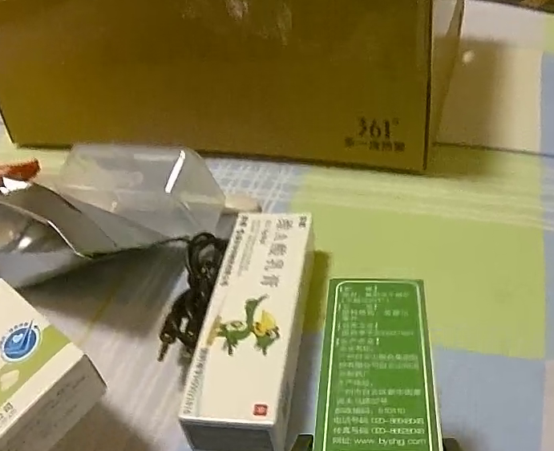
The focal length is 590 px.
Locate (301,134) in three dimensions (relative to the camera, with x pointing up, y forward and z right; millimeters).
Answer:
(56, 369, 14)

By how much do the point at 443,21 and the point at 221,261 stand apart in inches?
7.93

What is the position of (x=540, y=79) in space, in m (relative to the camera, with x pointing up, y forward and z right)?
(0.124, 0.444, 0.208)

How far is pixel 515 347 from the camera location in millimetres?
252

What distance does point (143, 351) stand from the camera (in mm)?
280

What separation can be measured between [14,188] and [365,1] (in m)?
0.207

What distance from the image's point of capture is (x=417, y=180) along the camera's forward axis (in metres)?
0.357

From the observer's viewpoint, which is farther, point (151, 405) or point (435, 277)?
point (435, 277)

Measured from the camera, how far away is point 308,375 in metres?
0.257

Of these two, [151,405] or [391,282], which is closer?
[391,282]

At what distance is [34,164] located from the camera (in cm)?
41.3

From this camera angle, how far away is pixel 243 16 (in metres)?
0.325

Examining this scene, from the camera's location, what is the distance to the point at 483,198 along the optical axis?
1.106ft

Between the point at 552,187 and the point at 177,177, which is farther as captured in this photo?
the point at 552,187

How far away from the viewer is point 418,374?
13.1cm

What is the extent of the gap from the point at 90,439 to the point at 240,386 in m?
0.078

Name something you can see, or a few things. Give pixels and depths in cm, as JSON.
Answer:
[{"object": "green box", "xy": [382, 444], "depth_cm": 11.5}, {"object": "open cardboard carton", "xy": [218, 75], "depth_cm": 35.7}]

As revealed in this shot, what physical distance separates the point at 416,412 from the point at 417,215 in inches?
8.72
